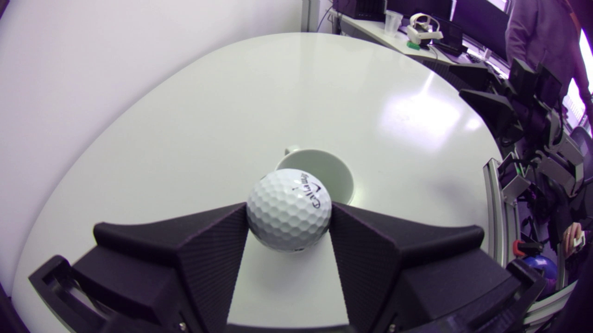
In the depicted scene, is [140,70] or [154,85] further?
[154,85]

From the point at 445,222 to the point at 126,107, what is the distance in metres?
0.757

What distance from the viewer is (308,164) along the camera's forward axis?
23.3cm

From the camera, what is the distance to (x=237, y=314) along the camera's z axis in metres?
0.190

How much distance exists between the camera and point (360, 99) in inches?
18.28

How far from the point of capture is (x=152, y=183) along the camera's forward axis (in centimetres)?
30.2

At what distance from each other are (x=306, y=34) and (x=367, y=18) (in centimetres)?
59.1

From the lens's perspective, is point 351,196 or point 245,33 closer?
point 351,196

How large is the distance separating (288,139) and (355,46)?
55.3cm

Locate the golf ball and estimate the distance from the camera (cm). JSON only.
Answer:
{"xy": [288, 208], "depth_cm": 10.8}

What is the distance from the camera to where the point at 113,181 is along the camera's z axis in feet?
0.977

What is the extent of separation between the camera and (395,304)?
46mm

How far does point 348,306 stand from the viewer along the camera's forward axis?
0.273 ft

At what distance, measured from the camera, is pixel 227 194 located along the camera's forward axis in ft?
0.979

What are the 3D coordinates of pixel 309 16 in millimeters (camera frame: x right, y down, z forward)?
(92, -557, 740)

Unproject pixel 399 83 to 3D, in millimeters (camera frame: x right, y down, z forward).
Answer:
(330, -202, 534)

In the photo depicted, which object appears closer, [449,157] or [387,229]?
[387,229]

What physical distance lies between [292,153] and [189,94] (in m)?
0.375
